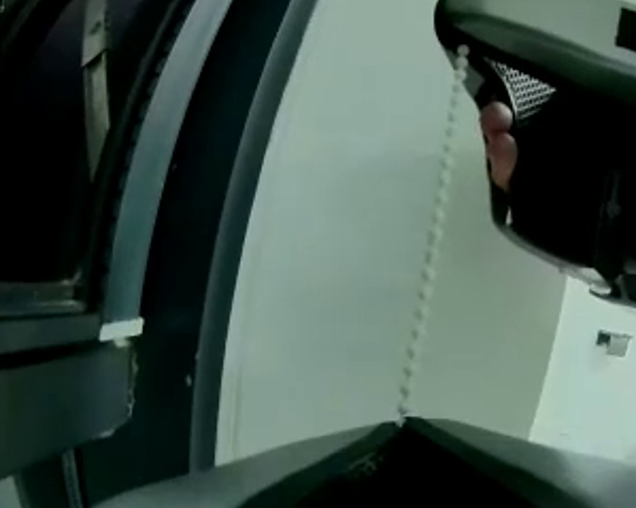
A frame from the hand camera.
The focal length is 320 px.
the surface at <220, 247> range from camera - 208 mm
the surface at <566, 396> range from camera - 1345 mm
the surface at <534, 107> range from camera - 106 mm
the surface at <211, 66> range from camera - 218 mm
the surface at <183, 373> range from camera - 208 mm
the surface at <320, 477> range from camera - 67 mm
